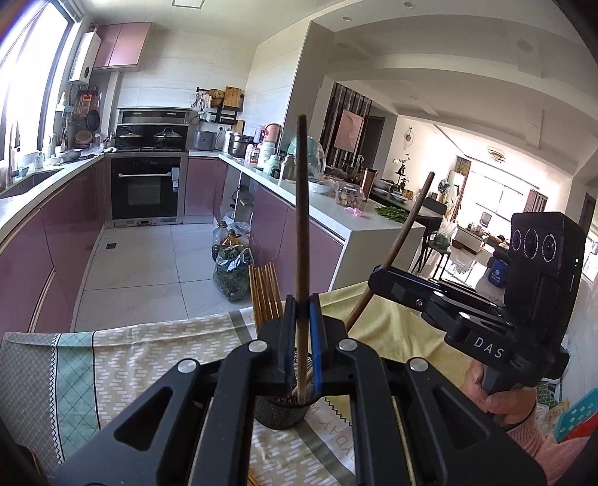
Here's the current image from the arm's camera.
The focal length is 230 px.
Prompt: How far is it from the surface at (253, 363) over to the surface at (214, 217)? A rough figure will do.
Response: Looks like 255 cm.

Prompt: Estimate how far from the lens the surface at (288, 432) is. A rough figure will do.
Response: Roughly 23 cm from the viewpoint.

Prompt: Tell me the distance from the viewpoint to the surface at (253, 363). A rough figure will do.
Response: That's 7 cm.

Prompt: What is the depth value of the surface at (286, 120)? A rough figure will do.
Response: The camera is 167 cm from the surface at (286, 120).

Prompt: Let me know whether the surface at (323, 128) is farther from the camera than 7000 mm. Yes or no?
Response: no

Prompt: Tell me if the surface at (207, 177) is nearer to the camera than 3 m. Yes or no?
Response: yes

